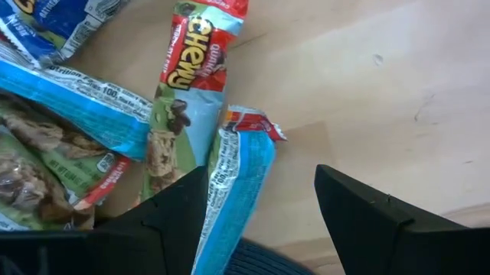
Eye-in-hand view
How far apart sideways are the gripper tips and the light blue bar at pixel x=241, y=172, and in what direction? [millimetres] -> Left 12 mm.
distance camera the light blue bar at pixel x=241, y=172
[millimetres] -> 125 mm.
